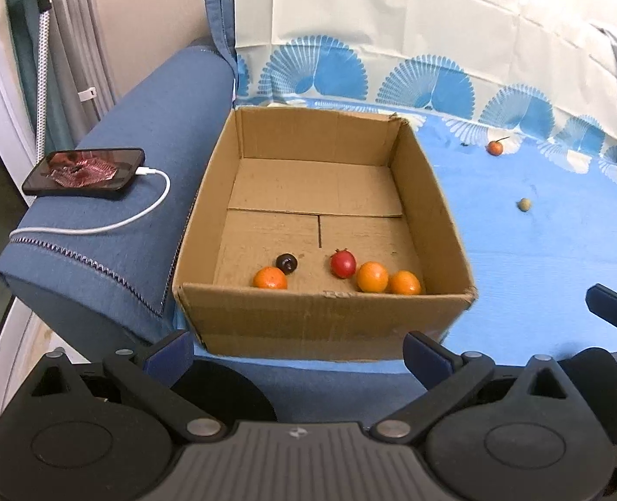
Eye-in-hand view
### The surface at (519, 267) — depth, in cm? Digits only.
45.6

### The surface at (449, 142) — depth, in cm? Digits only.
66.8

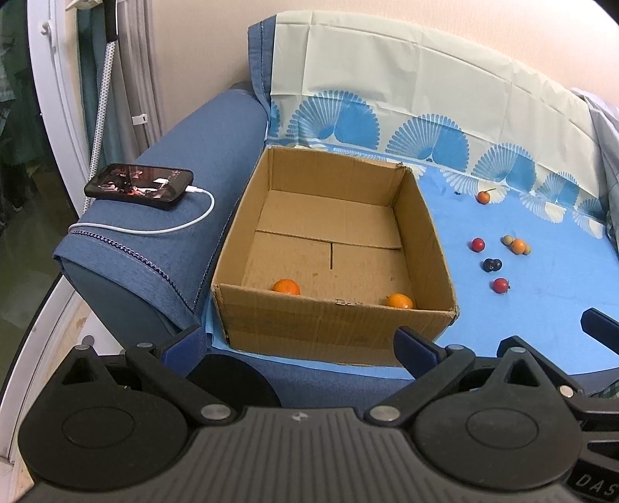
### The surface at (267, 361) — depth, in cm? Digits only.
37.5

### The surface at (308, 59) — depth, in cm? Digits only.
63.6

